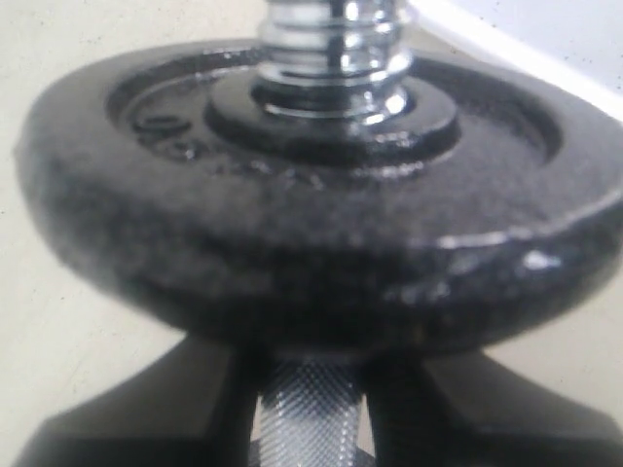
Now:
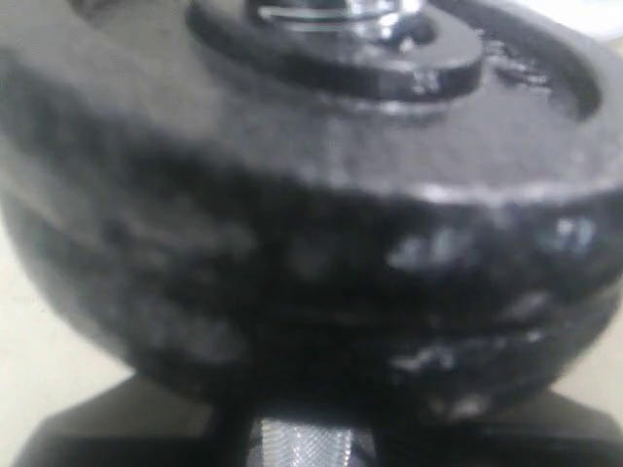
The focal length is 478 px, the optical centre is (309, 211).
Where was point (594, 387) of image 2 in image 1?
out of view
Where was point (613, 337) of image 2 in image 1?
out of view
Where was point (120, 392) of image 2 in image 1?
on the gripper
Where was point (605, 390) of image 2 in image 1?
out of view
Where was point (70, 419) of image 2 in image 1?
on the gripper
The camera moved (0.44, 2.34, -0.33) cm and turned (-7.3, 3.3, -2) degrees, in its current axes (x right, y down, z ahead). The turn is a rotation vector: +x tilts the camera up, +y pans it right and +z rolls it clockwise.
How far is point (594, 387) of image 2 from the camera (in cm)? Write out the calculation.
Match in image 1: out of view, so can't triangulate
Depth by eye ≈ 21.5 cm
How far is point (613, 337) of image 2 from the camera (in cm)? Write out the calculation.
Match in image 1: out of view, so can't triangulate
Depth by eye ≈ 21.5 cm
